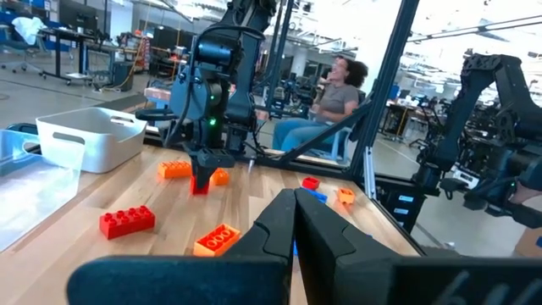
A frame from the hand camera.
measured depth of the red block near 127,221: 37.8 centimetres
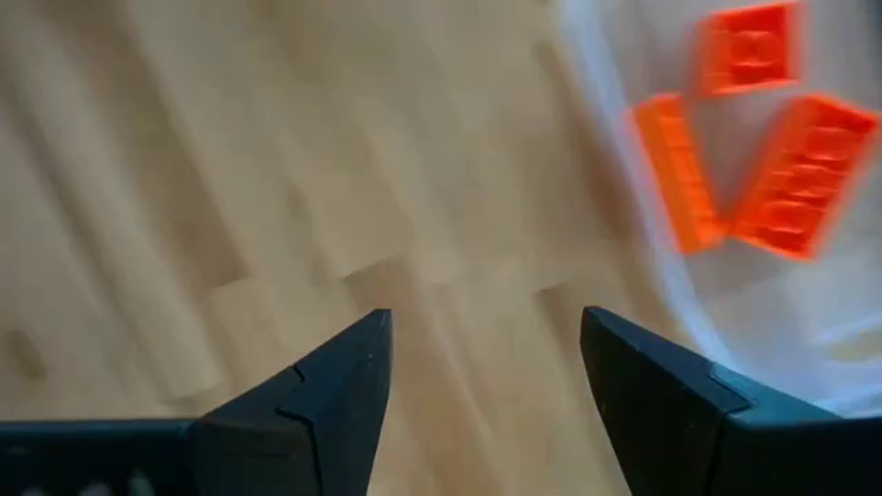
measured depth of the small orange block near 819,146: 18.6 centimetres
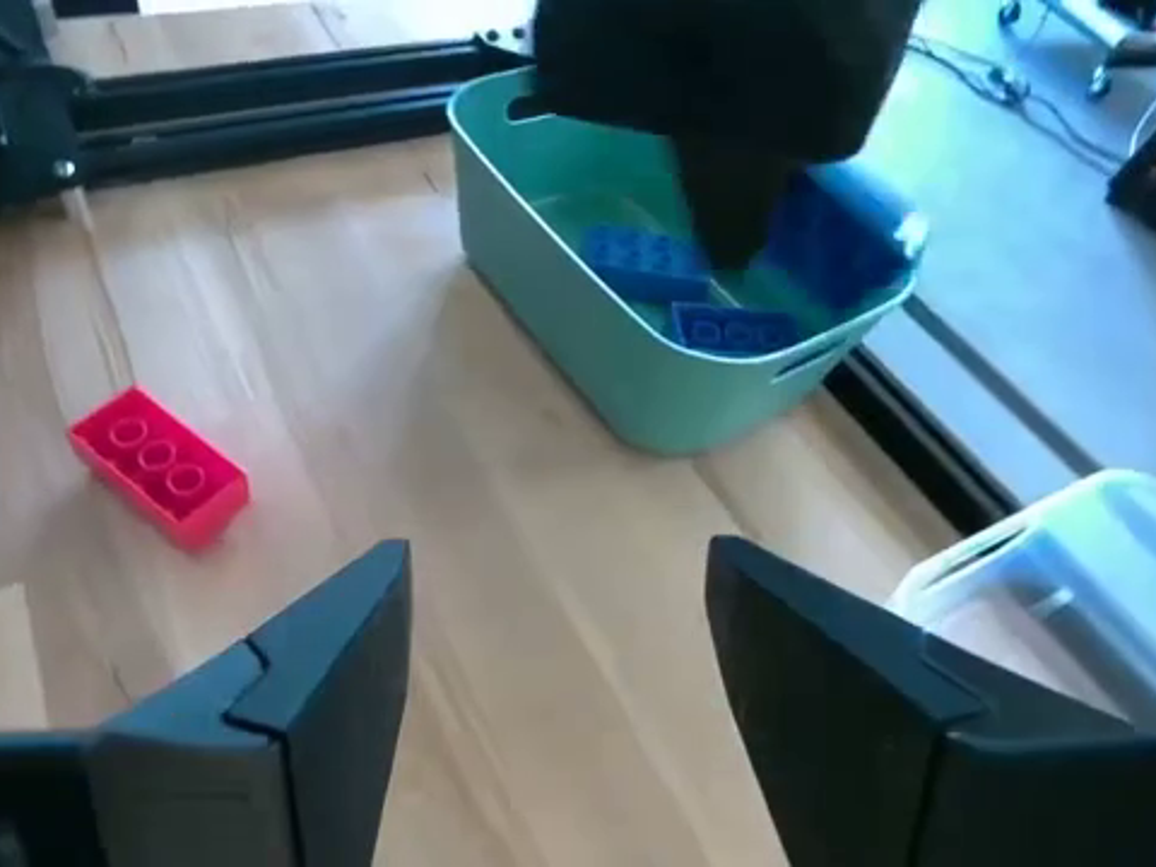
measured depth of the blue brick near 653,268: 40.2 centimetres
